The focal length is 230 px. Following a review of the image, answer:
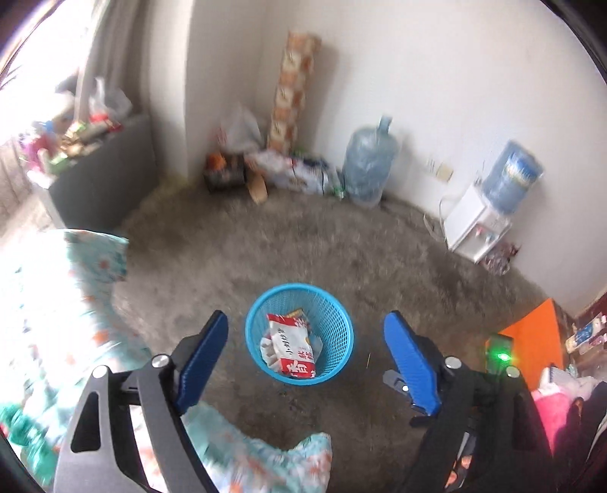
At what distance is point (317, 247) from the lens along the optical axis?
974 mm

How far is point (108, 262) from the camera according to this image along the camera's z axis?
36.6 cm

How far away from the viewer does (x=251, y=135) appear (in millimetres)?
1155

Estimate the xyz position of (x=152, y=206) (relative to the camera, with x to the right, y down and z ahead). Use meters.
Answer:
(-0.710, -0.230, 0.917)

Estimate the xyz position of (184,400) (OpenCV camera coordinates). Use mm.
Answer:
(-40, 49, 60)

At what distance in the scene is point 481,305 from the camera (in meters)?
0.98

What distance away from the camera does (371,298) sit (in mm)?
872

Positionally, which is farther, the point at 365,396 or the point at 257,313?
the point at 365,396

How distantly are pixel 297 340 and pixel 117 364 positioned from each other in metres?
0.43

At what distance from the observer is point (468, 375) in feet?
0.20

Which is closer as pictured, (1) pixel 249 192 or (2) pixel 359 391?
(2) pixel 359 391

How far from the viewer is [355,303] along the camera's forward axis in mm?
845

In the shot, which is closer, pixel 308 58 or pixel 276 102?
pixel 308 58

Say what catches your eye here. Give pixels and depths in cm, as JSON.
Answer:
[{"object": "blue basket", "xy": [343, 322], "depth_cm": 54.8}, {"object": "red-and-white snack bag", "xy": [291, 347], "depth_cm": 52.0}]

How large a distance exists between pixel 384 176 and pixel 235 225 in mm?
788

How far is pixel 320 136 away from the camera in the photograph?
1275 millimetres

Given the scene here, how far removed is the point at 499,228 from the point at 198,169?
168.9 centimetres

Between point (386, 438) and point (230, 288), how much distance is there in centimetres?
74.2
